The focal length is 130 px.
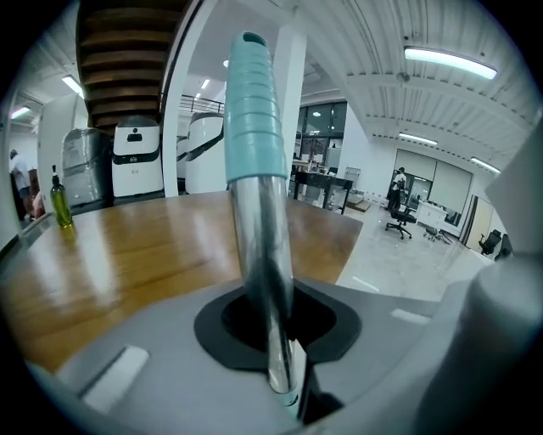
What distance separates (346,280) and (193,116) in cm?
223.4

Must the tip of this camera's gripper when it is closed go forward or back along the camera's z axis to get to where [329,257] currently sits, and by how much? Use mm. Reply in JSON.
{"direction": "forward", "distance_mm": 115}

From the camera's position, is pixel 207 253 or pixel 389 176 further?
pixel 389 176

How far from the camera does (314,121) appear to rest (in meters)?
5.98

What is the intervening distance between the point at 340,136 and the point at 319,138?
1.17m

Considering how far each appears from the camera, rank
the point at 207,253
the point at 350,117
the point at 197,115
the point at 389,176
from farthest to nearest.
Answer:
the point at 350,117 > the point at 389,176 > the point at 197,115 > the point at 207,253

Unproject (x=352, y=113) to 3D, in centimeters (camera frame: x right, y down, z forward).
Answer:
(366.3, -462.2, 444.4)

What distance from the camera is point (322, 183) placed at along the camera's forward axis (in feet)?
4.53

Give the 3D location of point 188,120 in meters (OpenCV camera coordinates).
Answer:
(-3.695, -4.073, 4.245)

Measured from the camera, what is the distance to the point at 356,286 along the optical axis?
1.02m

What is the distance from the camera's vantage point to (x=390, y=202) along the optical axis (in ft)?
12.93

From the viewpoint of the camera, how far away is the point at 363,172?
4.78 meters

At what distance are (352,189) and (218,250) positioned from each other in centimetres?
637.1

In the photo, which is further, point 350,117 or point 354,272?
point 350,117

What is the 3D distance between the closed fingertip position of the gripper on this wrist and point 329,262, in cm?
14.1

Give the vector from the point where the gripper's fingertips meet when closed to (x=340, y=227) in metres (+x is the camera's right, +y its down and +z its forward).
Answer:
(0.198, -0.010, 0.254)

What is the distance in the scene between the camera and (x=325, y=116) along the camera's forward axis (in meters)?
5.52

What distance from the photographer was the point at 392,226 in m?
2.32

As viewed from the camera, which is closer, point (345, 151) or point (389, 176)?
point (389, 176)

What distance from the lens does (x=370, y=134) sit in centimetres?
386.7

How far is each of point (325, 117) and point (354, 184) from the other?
387.0 centimetres

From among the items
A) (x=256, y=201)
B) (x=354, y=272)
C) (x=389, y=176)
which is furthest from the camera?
(x=389, y=176)

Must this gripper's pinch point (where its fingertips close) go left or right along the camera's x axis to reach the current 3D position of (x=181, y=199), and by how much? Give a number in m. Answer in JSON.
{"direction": "left", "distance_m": 0.359}

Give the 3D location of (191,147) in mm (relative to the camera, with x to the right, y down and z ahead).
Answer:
(-768, -617, 1000)

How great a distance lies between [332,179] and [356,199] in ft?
13.02

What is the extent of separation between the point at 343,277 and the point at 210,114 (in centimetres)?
206.6

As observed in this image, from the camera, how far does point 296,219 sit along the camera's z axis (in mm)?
381
